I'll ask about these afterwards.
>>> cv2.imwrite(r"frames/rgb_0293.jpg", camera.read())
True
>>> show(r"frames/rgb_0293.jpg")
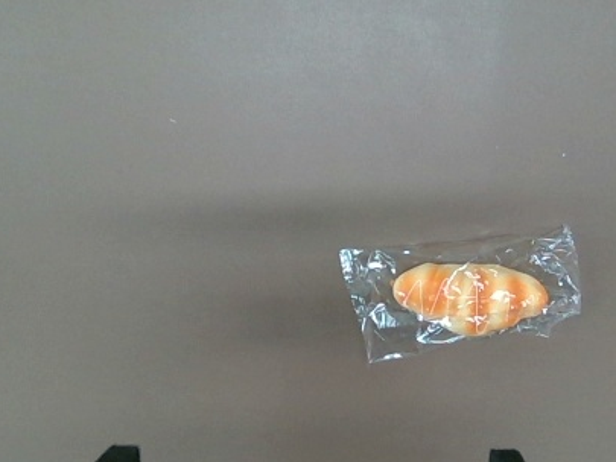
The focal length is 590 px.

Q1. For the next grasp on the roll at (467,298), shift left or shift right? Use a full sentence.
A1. For alignment with the roll at (467,298), the direction of travel is right.

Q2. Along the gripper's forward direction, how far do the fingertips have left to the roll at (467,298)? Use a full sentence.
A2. Measured along the approach axis, the fingertips are short of the roll at (467,298) by 0.322 meters.

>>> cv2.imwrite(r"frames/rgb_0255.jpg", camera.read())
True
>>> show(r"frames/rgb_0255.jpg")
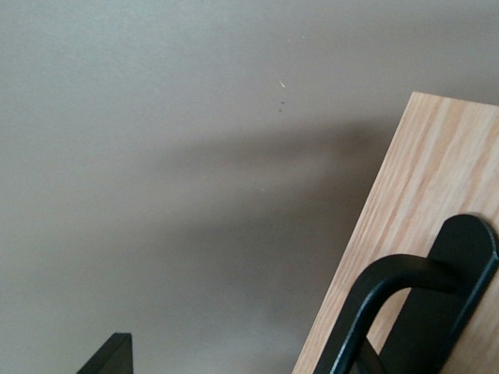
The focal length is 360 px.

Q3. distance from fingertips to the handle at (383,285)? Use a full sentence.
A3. The handle at (383,285) sits 0.070 meters from the gripper's fingertips.

